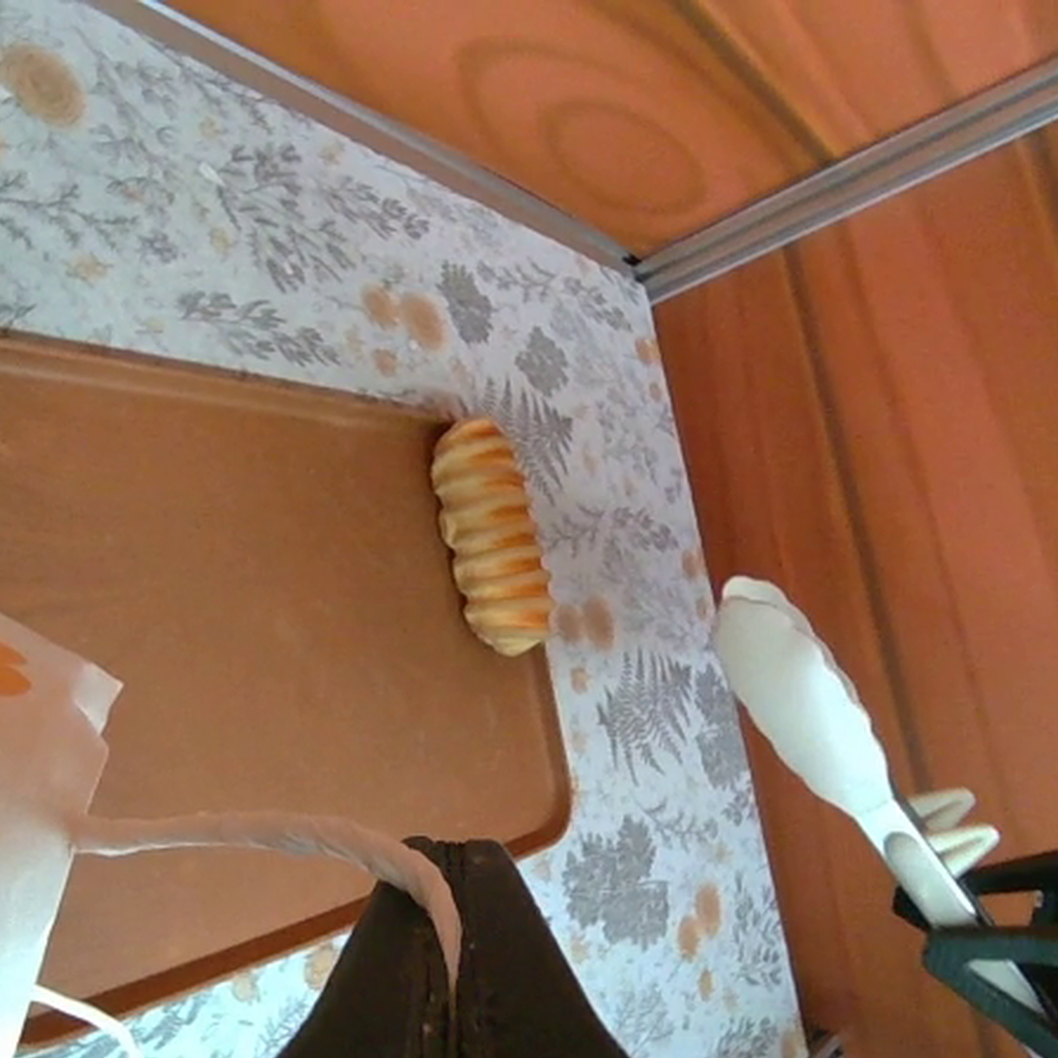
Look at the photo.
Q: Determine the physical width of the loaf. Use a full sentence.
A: In reality, the loaf is 2.2in wide.
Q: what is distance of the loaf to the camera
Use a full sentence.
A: The depth of the loaf is 21.5in.
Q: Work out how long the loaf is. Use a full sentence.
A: At its longest, the loaf measures roughly 5.7in.
